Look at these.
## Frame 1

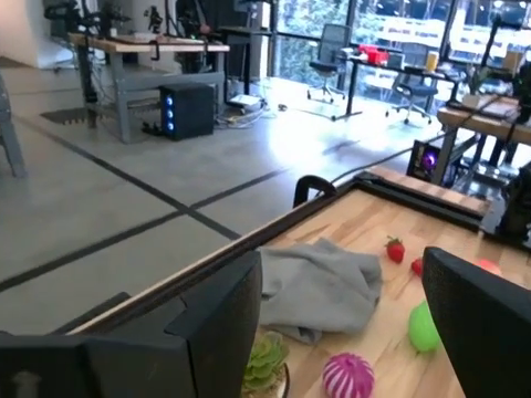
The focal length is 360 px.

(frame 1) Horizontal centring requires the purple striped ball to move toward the left.
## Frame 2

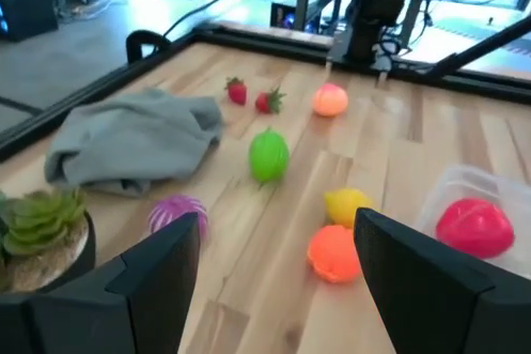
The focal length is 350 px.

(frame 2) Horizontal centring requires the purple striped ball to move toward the right.
